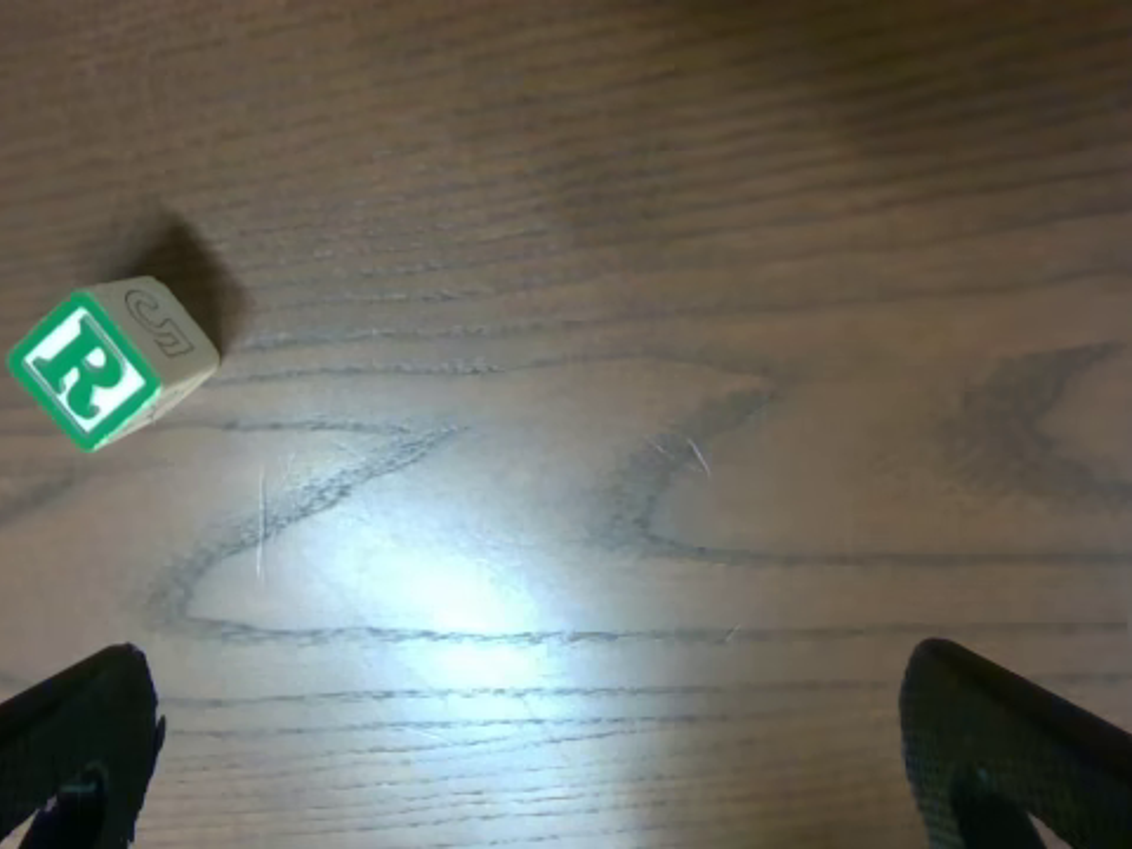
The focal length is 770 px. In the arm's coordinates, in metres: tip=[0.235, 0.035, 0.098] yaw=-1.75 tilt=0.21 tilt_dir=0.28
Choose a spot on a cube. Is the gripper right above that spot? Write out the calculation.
Cube: at (116, 354)
Where the gripper would land: (557, 452)
Error right in the image ≈ -0.102 m
Error up in the image ≈ 0.028 m
Image right, in the arm's axes = (cos(yaw), sin(yaw)) = (cos(-1.75), sin(-1.75)) = (-0.178, -0.984)
Image up, in the arm's axes = (-sin(yaw), cos(yaw)) = (0.984, -0.178)
Move = error right × image right + error up × image up = -0.102 × (-0.178, -0.984) + 0.028 × (0.984, -0.178) = (0.046, 0.095) m
Target = tip + move = (0.235, 0.035) + (0.046, 0.095) = (0.281, 0.130) m
Length of the move = √(0.046² + 0.095²) = 0.106 m
Lined up (within 0.02 m)? 0.106 ≥ 0.02, so no
